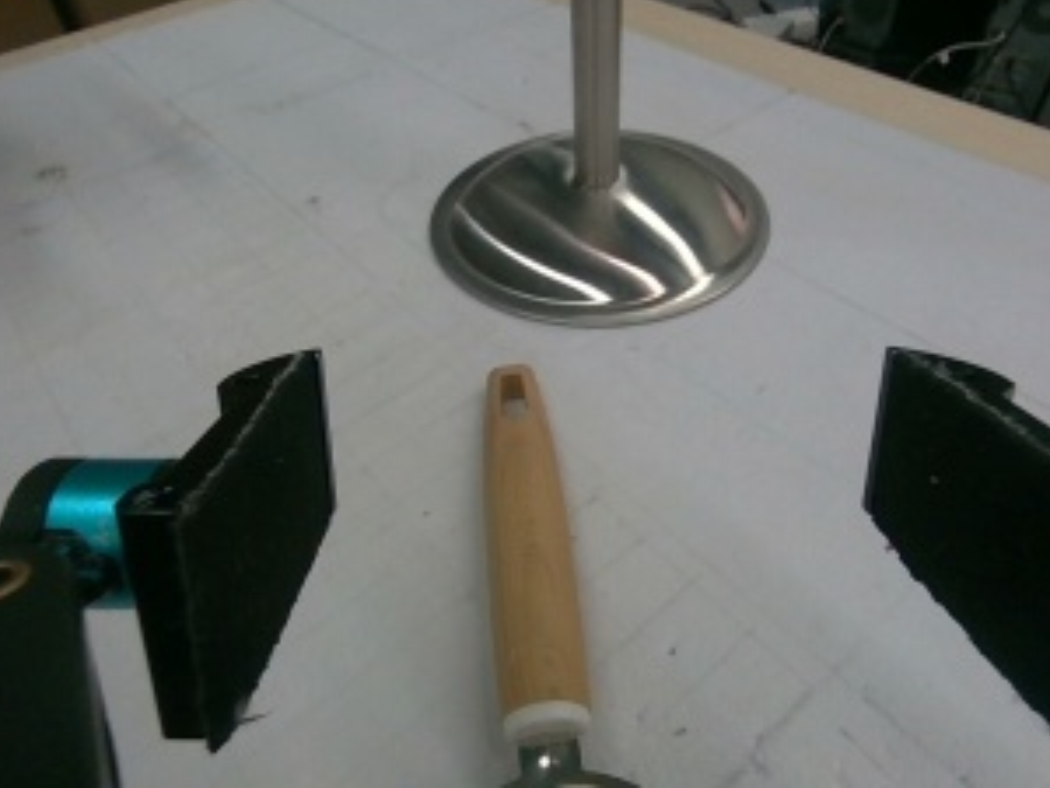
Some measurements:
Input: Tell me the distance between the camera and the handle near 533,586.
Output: 190 mm.
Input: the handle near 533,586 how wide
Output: 20 mm.
